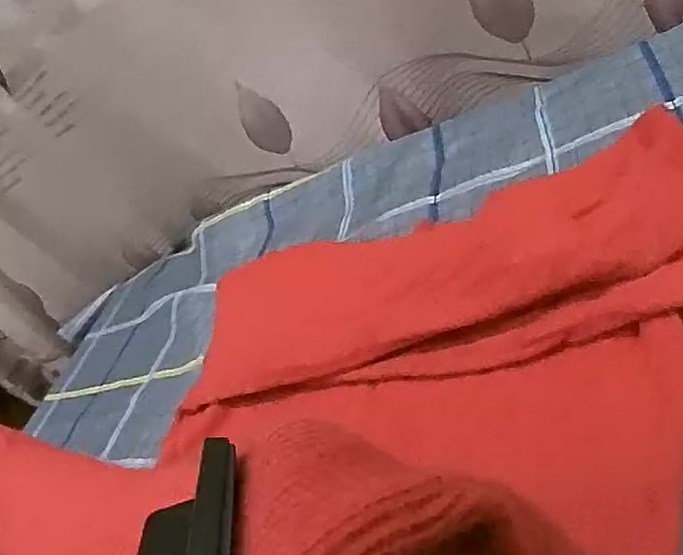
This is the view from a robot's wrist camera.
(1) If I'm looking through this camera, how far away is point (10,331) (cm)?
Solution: Close to 92.3 cm.
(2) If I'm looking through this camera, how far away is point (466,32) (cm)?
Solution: Close to 47.8 cm.
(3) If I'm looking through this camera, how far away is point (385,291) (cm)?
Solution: Close to 39.4 cm.
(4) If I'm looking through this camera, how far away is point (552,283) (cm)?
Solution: Close to 30.1 cm.
